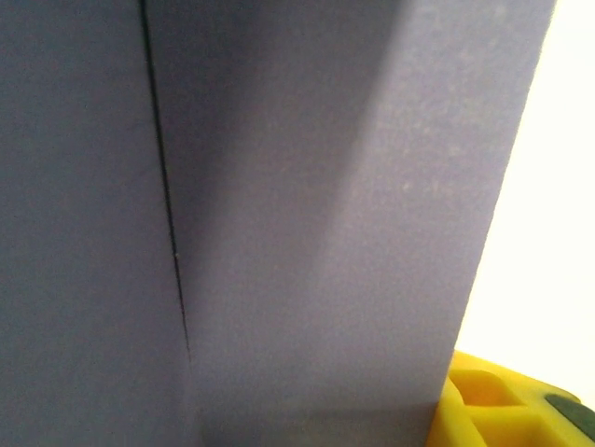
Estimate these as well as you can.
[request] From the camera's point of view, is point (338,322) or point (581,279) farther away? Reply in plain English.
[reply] Point (581,279) is further away.
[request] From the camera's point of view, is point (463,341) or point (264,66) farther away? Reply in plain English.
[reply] Point (463,341) is further away.
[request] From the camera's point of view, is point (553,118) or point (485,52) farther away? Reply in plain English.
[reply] Point (553,118) is further away.
